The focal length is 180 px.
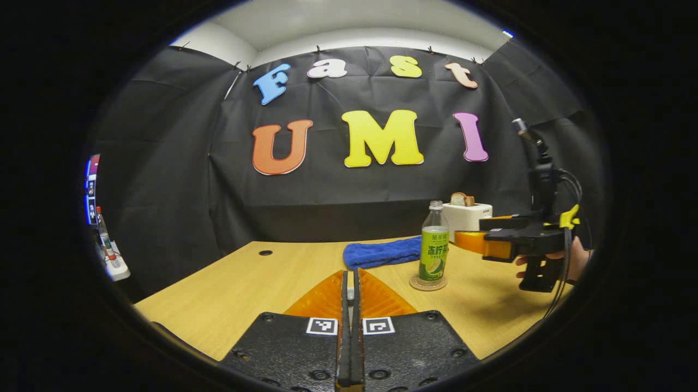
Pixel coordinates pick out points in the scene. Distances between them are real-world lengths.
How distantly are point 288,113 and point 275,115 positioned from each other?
70 mm

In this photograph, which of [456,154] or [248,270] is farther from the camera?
[456,154]

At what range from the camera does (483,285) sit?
0.241 metres

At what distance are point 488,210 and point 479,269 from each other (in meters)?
0.206

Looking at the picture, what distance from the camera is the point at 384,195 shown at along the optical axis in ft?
2.192

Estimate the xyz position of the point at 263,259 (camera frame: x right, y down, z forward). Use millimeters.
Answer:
(-276, 219, 484)

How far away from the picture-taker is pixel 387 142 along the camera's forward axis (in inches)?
26.22

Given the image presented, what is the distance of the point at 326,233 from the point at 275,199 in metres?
0.273

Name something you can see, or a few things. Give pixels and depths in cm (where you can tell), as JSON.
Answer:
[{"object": "coaster", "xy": [428, 282], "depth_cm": 29.6}, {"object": "bottle", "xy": [434, 247], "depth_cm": 28.6}, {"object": "wooden table", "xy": [245, 282], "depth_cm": 32.2}, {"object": "screen", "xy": [90, 188]}]

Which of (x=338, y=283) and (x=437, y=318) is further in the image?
(x=338, y=283)

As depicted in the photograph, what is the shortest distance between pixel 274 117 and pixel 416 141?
668mm

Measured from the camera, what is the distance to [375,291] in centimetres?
10.8

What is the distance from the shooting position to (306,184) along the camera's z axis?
27.09 inches

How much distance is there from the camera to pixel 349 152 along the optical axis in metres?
0.680

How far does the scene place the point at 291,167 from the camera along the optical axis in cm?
69.6

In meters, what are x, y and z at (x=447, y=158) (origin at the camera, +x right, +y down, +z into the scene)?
(0.421, -0.202, 0.640)

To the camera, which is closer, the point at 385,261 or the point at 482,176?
the point at 385,261

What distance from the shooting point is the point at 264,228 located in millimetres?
703
